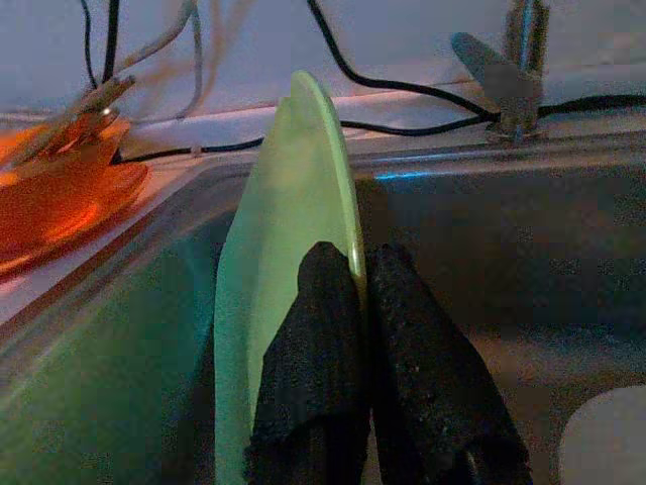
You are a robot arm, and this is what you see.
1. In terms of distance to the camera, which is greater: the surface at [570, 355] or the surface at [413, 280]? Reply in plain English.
The surface at [570, 355] is deeper.
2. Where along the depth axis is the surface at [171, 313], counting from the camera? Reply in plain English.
About 25.4 cm.
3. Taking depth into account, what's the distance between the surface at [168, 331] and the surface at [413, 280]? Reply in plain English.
They're about 21.3 cm apart.
